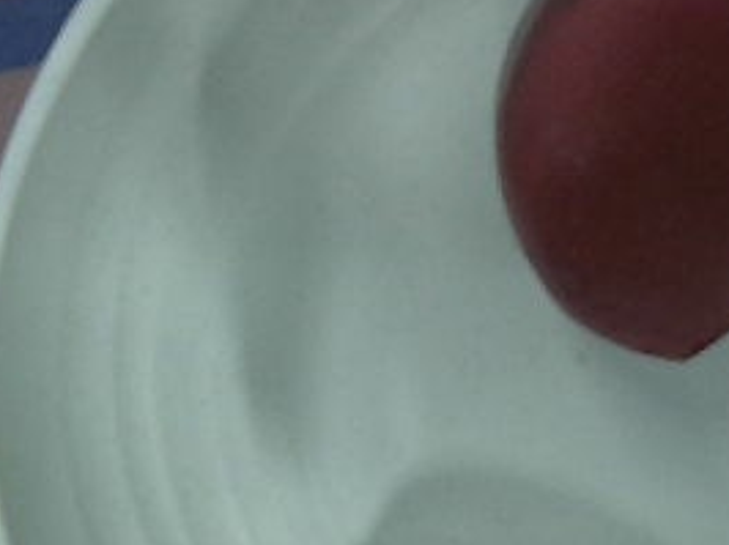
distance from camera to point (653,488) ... 18.7 cm.
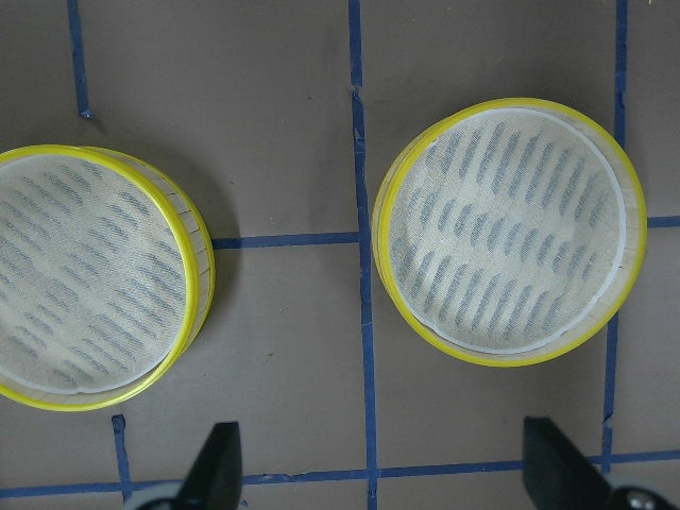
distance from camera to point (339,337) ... 47.5 cm.
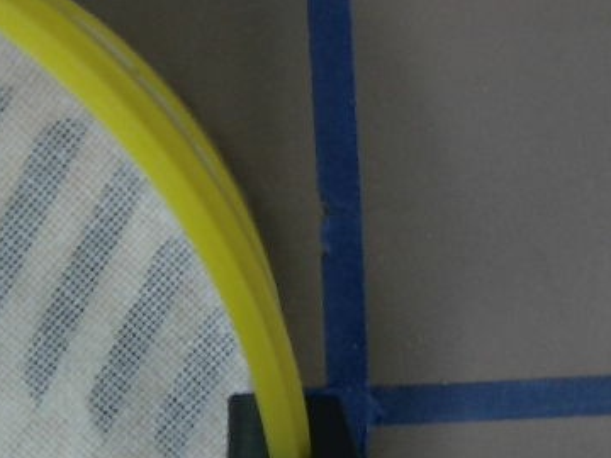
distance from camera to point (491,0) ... 18.2 cm.
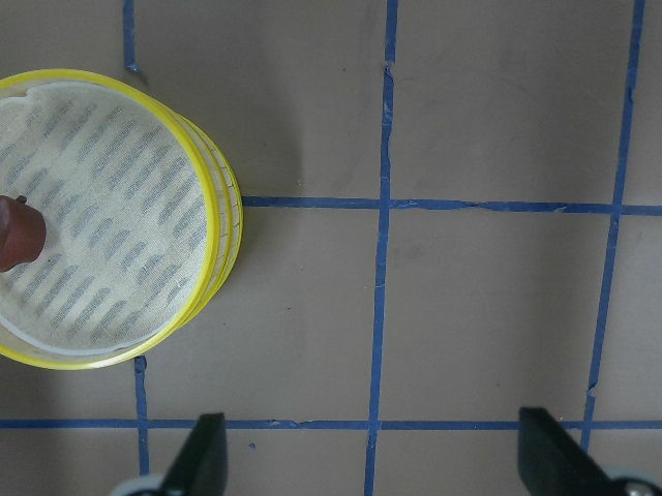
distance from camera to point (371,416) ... 51.7 cm.
